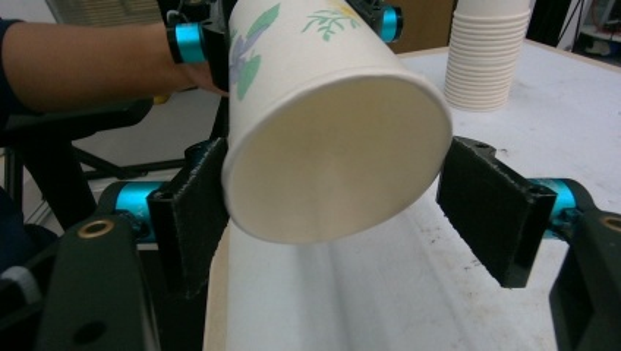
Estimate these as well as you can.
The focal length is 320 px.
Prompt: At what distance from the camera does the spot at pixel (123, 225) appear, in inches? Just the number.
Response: 2.7

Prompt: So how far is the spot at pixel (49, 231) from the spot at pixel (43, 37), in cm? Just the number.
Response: 19.5

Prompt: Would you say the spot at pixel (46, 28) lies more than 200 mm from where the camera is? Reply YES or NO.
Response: YES

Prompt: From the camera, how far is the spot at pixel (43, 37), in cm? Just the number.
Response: 29.6

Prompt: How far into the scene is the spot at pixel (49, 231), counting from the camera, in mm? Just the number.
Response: 335

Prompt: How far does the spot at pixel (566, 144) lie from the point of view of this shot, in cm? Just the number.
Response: 29.9

